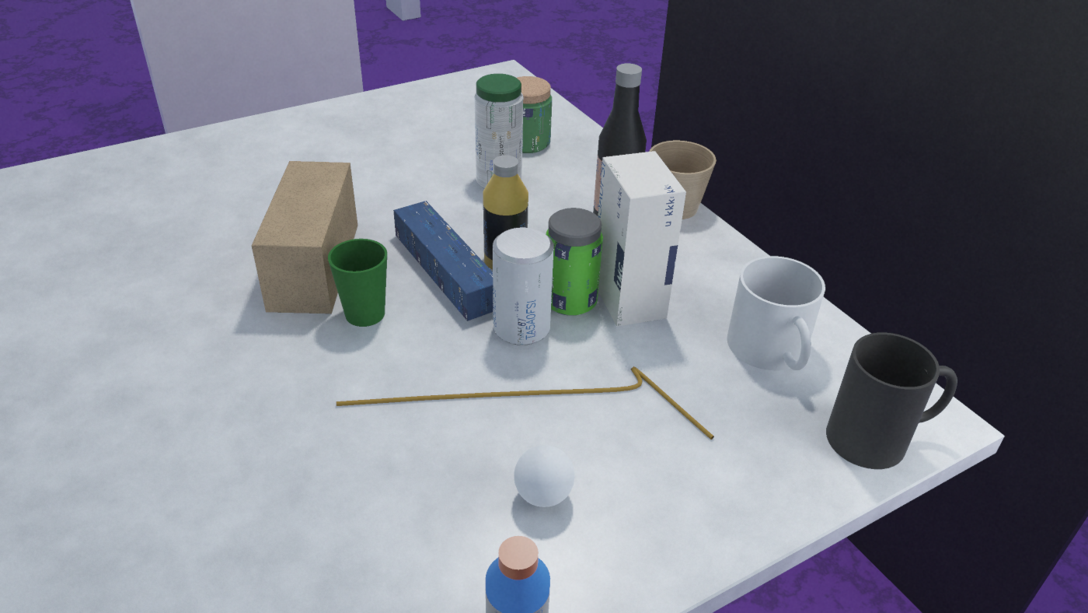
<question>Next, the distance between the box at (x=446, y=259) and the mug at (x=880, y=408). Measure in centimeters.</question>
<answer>The box at (x=446, y=259) and the mug at (x=880, y=408) are 51.5 cm apart.</answer>
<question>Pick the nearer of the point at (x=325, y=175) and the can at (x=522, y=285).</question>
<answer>The nearer to the camera, of the point at (x=325, y=175) and the can at (x=522, y=285), is the can at (x=522, y=285).</answer>
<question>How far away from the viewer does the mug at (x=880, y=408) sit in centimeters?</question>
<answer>The depth of the mug at (x=880, y=408) is 83.5 cm.</answer>
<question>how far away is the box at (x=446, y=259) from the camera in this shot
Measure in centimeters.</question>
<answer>From the lens, the box at (x=446, y=259) is about 106.7 cm away.</answer>
